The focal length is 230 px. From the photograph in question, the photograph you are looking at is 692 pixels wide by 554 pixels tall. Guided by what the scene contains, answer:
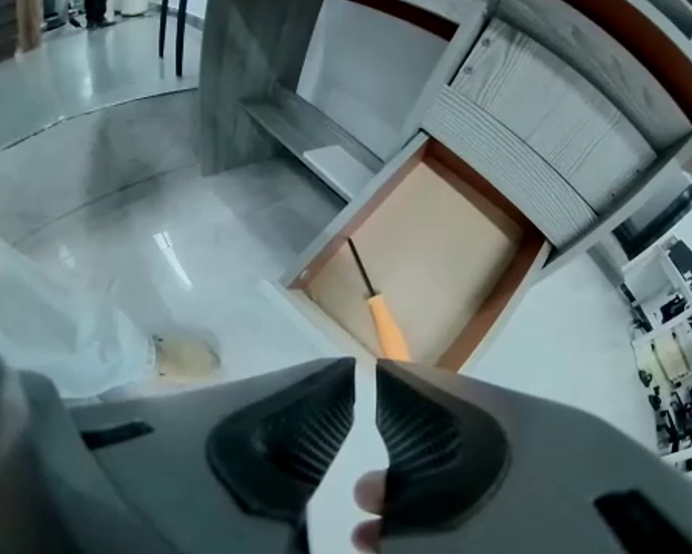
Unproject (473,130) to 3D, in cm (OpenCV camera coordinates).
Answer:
(12.5, -14.4, 18.0)

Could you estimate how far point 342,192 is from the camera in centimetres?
50.7

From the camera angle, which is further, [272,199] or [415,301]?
[272,199]

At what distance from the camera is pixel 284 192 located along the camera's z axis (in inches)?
32.52

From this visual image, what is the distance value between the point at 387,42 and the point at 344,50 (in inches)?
6.47

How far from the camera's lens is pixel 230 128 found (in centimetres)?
64.9

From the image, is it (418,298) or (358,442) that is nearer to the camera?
(418,298)

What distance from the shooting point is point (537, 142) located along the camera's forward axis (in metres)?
0.15

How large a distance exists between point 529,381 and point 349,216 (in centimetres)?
107.9

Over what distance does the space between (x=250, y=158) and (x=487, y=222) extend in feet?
2.90

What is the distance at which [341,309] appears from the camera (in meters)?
0.28

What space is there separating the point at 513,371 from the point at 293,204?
3.616 ft

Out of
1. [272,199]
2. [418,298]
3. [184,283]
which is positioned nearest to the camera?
[418,298]

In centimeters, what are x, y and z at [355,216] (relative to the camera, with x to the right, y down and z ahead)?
(0.9, -6.3, 23.5)

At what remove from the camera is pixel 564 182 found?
0.15m

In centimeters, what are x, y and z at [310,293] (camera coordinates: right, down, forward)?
(-4.4, 2.1, 28.8)

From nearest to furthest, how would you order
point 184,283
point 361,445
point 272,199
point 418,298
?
point 418,298
point 361,445
point 184,283
point 272,199

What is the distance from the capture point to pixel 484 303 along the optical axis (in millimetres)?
245

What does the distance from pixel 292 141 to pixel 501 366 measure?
109.2cm

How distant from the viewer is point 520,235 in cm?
24.9

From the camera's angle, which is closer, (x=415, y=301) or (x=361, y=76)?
(x=415, y=301)

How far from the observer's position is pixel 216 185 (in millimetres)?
749

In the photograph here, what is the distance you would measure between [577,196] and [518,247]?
107 millimetres
